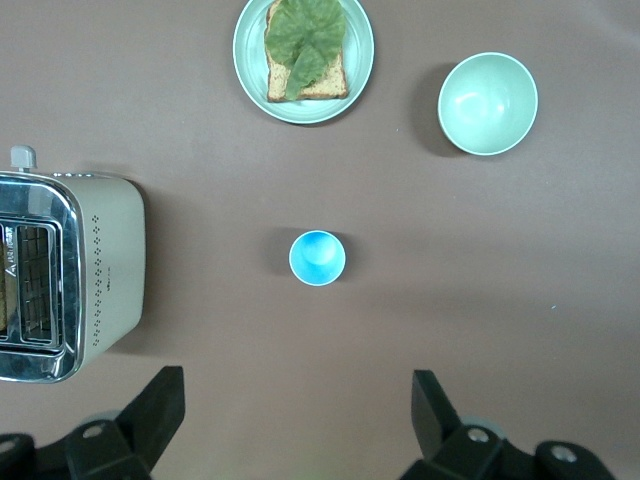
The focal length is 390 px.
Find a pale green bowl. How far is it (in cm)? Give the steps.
Pixel: (487, 102)
Edges: (488, 52), (488, 154)
Size in the image = 154 - 52 = 102 px
Physical size ~ 13.7 cm
Distance from the camera = focal length * physical size / size in the image = 390 * 13.7 / 102 = 52.4 cm
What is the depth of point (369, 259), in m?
0.619
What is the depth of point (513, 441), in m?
0.669
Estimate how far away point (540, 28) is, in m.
0.559
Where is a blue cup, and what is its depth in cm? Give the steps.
Pixel: (316, 254)
Edges: (289, 258), (345, 258)
Size in the image = 345 - 289 = 56 px
Physical size ~ 8.5 cm
Distance from the camera = focal length * physical size / size in the image = 390 * 8.5 / 56 = 59.2 cm
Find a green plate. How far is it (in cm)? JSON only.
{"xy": [250, 57], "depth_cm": 55.6}
